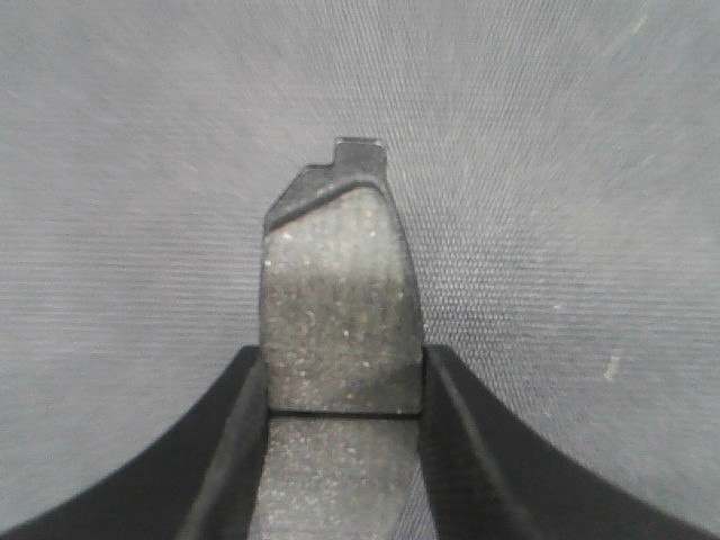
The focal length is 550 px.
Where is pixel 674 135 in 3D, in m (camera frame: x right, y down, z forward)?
(0.108, -0.036, 0.185)

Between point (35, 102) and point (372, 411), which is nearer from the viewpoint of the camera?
point (372, 411)

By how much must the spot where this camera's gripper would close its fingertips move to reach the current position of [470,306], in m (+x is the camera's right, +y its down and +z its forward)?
(0.042, -0.009, 0.069)

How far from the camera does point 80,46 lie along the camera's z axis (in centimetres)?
18.6

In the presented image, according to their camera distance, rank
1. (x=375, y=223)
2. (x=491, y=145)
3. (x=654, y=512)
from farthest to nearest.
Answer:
(x=491, y=145) > (x=375, y=223) > (x=654, y=512)

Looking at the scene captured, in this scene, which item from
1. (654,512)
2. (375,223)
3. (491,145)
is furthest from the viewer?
(491,145)

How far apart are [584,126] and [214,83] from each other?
12.3cm

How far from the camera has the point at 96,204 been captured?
0.620ft

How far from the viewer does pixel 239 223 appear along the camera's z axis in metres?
0.19

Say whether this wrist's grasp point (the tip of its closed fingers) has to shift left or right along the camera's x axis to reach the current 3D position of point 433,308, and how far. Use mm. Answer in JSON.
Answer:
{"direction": "right", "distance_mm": 29}

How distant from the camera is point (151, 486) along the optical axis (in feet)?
0.23

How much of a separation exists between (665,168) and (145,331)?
183mm

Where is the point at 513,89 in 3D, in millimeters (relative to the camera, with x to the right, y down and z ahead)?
(55, -52, 185)

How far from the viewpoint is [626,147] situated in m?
0.18

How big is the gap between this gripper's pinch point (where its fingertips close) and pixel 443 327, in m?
0.08

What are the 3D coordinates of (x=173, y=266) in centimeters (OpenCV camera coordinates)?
(-5.9, 0.7, 19.0)

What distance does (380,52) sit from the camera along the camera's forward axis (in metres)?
0.18

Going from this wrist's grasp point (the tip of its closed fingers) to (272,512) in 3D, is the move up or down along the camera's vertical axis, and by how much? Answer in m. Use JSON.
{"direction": "down", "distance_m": 0.024}

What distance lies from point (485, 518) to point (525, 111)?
0.14m

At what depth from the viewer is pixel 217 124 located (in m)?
0.19

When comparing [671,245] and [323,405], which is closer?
[323,405]

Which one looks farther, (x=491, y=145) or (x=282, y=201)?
(x=491, y=145)

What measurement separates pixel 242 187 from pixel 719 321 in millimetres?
167

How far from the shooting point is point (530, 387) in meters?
0.19

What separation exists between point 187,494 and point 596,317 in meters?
0.16

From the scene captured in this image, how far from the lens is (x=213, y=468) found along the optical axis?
75 mm

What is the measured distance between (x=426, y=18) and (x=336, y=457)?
140mm
